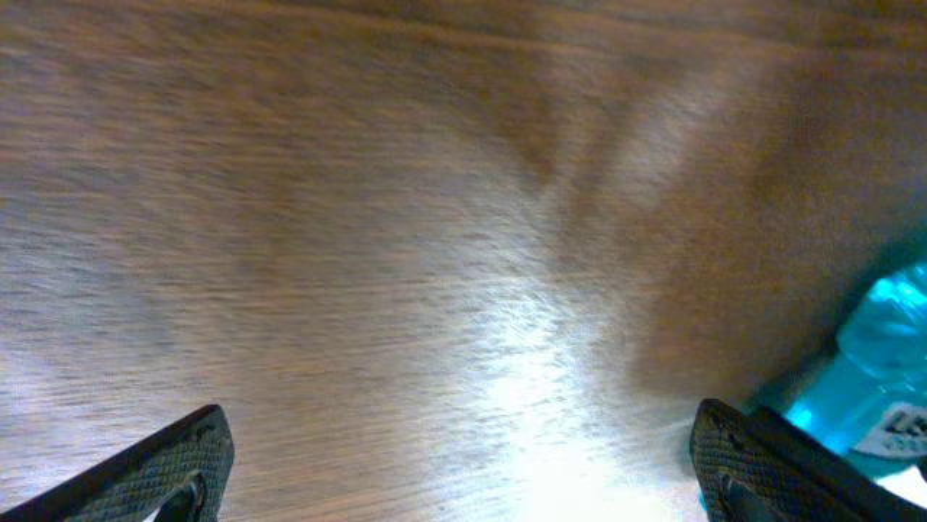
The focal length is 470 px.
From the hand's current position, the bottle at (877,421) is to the right.
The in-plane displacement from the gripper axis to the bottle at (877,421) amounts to 149 millimeters to the right and 53 millimeters down.
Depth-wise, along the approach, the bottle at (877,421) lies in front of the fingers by 55 millimeters.
